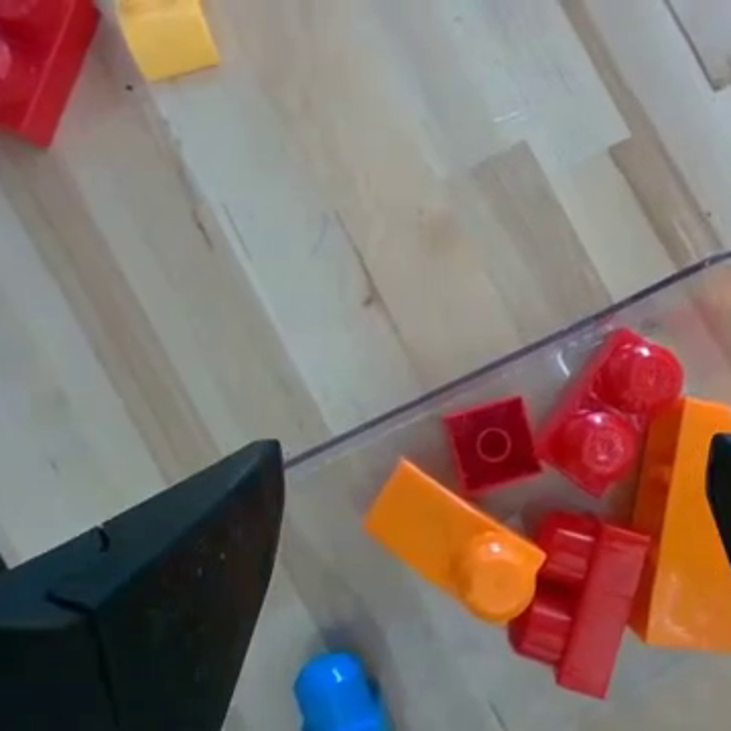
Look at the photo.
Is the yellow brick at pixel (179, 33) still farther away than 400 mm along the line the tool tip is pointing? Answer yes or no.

no

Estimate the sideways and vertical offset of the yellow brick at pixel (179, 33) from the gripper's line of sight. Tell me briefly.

Approximately 121 mm left and 87 mm up.

